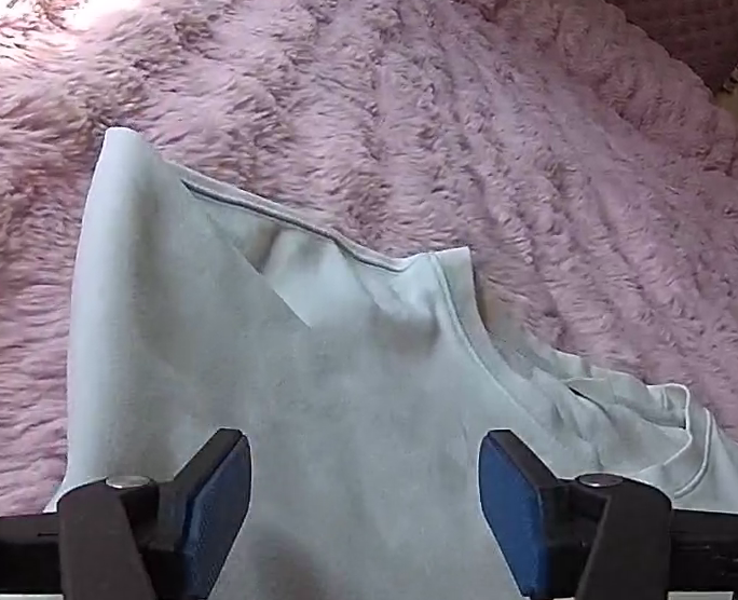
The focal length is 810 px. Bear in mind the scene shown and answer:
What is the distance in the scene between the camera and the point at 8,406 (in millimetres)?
197

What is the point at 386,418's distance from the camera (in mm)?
289

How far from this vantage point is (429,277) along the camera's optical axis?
0.398 metres

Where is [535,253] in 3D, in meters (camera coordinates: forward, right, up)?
(0.545, 0.114, 0.031)

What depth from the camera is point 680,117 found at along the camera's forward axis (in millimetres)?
1489

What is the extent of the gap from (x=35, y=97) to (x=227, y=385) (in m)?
0.155

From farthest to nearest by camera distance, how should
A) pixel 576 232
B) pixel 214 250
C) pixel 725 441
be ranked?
pixel 576 232
pixel 725 441
pixel 214 250

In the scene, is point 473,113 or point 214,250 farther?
point 473,113

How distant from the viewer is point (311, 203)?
39.7 cm

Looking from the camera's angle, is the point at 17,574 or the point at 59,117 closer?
the point at 17,574

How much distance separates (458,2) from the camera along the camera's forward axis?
1.342 meters

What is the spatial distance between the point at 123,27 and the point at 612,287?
394mm

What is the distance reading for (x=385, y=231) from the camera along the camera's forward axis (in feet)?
1.377

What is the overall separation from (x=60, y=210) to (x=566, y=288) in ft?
1.167

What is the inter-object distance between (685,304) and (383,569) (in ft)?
1.681

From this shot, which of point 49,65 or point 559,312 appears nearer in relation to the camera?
point 49,65

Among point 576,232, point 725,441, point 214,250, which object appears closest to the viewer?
point 214,250

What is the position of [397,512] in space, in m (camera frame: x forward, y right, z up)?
(0.250, 0.009, -0.067)

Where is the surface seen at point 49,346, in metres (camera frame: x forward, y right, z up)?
(0.221, -0.092, -0.014)

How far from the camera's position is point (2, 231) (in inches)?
9.46

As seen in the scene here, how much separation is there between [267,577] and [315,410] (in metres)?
0.076

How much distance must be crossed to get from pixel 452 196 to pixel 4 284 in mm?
348

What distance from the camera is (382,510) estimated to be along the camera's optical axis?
0.247m
